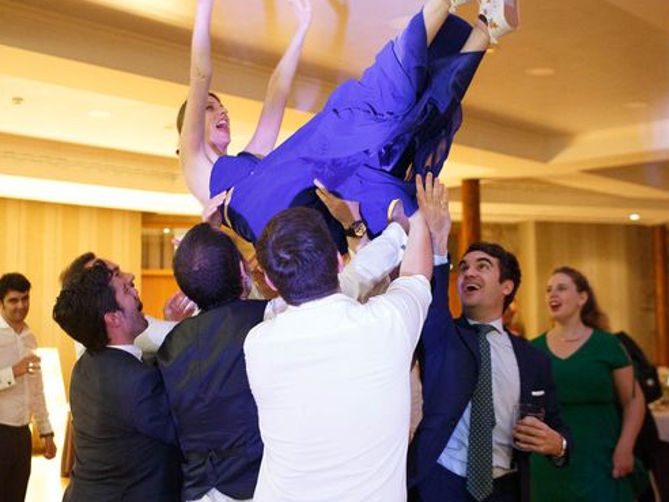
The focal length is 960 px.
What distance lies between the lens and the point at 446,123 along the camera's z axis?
2.70m

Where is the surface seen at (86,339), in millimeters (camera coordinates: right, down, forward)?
(-689, 246, 2660)

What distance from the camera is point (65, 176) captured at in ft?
31.3

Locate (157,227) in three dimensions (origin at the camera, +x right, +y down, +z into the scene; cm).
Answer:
(-237, -31, 1279)

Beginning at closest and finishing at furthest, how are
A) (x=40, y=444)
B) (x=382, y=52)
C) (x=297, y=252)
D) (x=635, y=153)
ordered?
1. (x=297, y=252)
2. (x=382, y=52)
3. (x=635, y=153)
4. (x=40, y=444)

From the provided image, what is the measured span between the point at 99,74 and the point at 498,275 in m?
3.49

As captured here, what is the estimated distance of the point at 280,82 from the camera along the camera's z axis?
11.0ft

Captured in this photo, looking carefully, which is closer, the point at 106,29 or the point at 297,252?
the point at 297,252

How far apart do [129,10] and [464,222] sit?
5480mm

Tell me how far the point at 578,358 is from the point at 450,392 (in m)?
1.91

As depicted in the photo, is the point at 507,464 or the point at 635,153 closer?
the point at 507,464

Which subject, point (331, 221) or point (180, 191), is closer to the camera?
point (331, 221)

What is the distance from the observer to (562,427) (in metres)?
3.05

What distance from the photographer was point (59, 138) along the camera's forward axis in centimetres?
897

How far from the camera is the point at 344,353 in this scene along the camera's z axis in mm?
1966

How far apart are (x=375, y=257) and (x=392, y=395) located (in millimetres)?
423

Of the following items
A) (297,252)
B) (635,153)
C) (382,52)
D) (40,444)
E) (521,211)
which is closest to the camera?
(297,252)

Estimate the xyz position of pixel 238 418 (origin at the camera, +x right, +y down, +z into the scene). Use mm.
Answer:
(-237, 413, 2387)

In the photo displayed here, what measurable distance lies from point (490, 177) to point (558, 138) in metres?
1.06

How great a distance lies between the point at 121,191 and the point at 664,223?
28.5 ft

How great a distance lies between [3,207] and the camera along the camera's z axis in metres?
11.0

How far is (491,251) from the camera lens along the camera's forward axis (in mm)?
3189

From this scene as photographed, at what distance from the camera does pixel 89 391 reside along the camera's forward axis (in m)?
2.64
